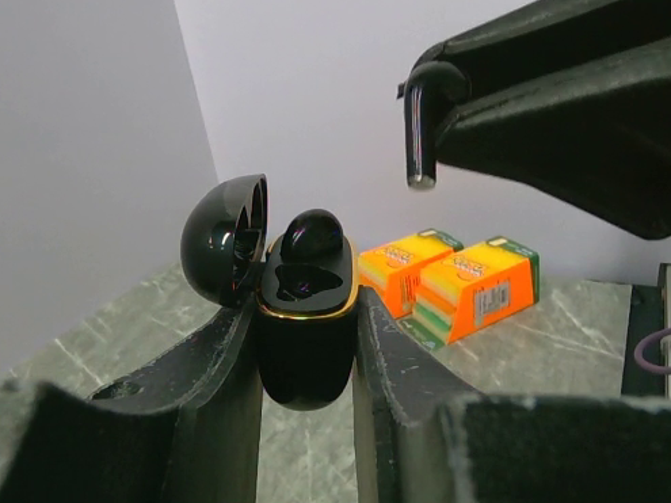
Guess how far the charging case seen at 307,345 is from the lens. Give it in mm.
116 millimetres
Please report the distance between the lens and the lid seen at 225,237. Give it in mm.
109 millimetres
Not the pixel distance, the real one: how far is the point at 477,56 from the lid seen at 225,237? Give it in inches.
2.8 inches
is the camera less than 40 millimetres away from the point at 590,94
no
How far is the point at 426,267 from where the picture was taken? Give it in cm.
64.0 centimetres
